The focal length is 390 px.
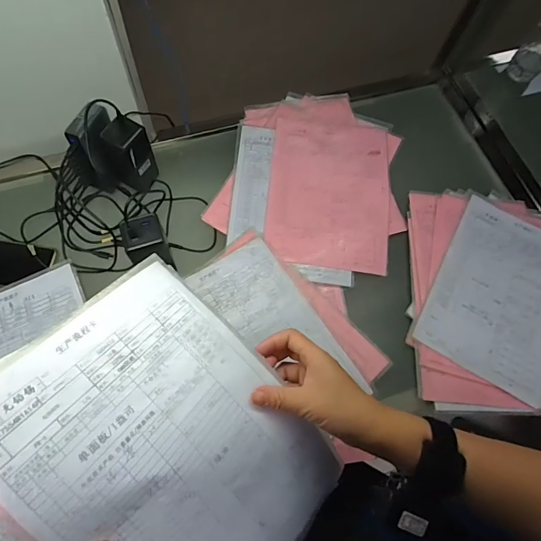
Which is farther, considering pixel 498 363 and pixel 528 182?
pixel 528 182

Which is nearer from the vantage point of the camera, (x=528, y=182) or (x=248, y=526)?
(x=248, y=526)

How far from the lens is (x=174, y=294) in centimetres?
37.6

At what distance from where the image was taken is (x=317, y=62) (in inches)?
37.31

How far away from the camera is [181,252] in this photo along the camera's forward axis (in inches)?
25.07

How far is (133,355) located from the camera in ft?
1.090

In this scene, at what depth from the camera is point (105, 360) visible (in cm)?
31.9

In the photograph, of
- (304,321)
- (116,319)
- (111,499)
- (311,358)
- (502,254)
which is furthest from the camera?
(502,254)

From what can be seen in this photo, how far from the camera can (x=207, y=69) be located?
1024mm

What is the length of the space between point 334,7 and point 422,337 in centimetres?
75.1

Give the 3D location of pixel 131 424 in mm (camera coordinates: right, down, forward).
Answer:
(-111, 122, 308)

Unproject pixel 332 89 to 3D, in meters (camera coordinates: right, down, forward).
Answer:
(0.153, -0.451, 0.952)

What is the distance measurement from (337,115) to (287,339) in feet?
1.776

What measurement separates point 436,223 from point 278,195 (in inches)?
11.20

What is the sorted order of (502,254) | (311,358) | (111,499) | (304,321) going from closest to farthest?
(111,499) → (311,358) → (304,321) → (502,254)

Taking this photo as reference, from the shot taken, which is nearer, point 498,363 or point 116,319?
point 116,319

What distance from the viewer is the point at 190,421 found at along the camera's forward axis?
1.090 feet

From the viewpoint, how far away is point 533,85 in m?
1.912

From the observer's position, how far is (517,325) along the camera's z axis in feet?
2.118

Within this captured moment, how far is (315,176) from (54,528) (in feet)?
2.018

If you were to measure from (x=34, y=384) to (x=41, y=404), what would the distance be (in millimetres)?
16

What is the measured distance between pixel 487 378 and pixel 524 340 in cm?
9.2

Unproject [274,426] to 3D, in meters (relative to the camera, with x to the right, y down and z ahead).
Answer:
(0.003, 0.146, 0.369)
